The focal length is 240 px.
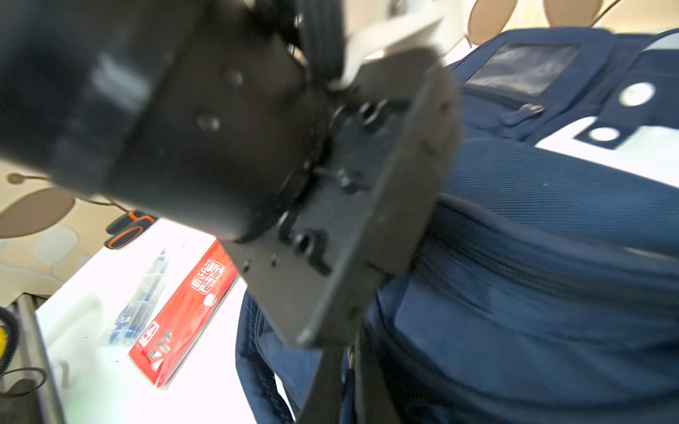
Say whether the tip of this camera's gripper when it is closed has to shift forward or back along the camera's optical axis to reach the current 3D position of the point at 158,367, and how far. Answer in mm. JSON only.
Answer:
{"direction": "forward", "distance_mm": 151}

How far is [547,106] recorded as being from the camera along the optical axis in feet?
0.721

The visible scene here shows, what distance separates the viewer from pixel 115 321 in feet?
1.029

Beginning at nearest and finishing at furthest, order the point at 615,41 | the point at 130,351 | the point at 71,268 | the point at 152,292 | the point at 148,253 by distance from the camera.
the point at 615,41 < the point at 130,351 < the point at 152,292 < the point at 148,253 < the point at 71,268

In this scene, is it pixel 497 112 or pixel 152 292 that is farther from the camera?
pixel 152 292

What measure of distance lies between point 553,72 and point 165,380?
0.488 meters

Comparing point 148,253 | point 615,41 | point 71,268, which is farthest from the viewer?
point 71,268

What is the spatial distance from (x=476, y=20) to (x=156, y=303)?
2.119ft

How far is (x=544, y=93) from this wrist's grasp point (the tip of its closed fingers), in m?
0.289

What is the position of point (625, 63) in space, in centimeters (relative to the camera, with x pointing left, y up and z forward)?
(-24.7, 11.9, 20.8)

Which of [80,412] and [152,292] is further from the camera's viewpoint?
[152,292]

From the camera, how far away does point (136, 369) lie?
25.9 cm

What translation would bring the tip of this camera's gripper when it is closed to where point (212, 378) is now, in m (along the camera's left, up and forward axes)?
(0.124, -0.100, 0.131)

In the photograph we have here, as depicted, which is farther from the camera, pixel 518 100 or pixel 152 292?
pixel 152 292

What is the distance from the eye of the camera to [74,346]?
12.28 inches

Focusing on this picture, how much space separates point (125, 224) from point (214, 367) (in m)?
0.378

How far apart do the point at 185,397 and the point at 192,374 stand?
0.018 meters

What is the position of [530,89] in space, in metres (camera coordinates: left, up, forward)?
(-0.193, 0.114, 0.243)

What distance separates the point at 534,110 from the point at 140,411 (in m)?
0.462

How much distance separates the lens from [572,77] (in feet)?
0.744

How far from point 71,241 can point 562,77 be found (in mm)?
782

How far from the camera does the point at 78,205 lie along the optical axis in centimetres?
45.7

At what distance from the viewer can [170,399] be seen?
22.7 cm

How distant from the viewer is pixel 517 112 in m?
0.233

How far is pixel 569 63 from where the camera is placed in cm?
24.0

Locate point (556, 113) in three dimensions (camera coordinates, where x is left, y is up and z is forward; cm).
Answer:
(-18.7, 7.8, 20.8)

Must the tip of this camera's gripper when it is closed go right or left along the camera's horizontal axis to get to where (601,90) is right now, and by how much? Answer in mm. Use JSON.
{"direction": "right", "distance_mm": 225}
